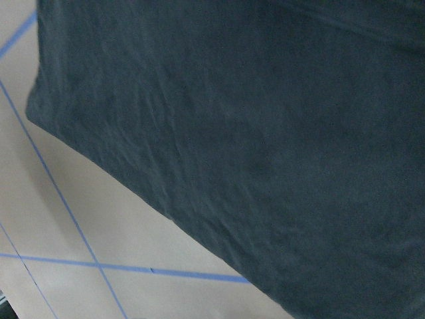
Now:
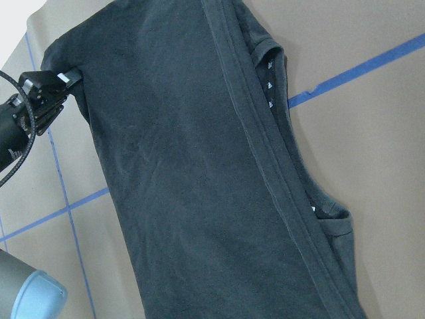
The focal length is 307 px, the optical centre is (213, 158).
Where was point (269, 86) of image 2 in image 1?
out of view
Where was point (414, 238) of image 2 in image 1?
out of view
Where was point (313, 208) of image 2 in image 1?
out of view
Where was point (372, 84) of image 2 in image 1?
out of view
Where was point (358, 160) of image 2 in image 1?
out of view
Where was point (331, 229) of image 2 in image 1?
out of view
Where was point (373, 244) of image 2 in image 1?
out of view
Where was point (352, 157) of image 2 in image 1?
out of view
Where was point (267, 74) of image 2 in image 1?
out of view
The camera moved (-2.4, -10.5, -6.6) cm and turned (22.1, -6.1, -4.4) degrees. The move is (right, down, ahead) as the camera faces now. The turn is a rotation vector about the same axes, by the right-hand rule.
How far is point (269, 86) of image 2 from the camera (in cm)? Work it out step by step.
Match in image 1: out of view, so can't triangulate
Estimated depth ≈ 32.4 cm
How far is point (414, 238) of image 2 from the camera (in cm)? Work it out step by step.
Match in image 1: out of view, so can't triangulate
Estimated depth ≈ 26.0 cm
